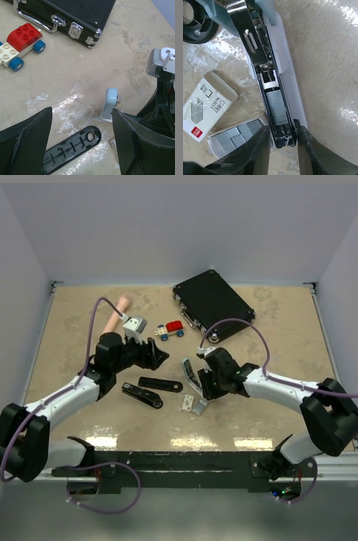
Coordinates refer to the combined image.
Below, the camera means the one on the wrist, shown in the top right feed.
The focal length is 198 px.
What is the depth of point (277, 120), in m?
0.143
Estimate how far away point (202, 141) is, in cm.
19.5
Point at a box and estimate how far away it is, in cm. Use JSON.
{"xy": [206, 106], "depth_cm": 15.8}
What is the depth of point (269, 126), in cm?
14.3
